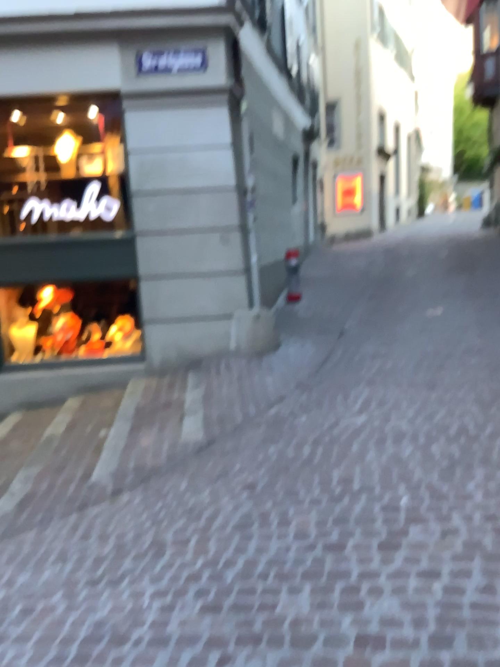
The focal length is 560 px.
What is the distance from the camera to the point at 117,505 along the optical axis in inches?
135

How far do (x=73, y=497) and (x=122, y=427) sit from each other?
3.64 ft

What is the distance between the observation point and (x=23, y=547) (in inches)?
123

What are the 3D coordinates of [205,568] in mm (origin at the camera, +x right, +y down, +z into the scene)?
(-194, 1088, 2525)

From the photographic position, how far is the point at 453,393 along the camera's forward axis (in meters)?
4.30

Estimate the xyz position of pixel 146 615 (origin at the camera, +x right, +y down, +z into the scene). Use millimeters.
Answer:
(-414, 1161, 2256)

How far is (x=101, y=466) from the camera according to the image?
409cm

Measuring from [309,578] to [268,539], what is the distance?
0.41 metres

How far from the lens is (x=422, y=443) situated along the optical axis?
3.52m

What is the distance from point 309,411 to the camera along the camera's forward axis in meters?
4.45

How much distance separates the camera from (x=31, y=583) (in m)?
2.68

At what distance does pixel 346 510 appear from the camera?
2822 millimetres

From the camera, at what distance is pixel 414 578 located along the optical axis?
86.1 inches

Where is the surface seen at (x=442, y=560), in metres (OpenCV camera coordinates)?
(0.79, 0.95, 2.28)

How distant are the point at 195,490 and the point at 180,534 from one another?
546mm

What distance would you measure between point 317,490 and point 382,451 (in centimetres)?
62
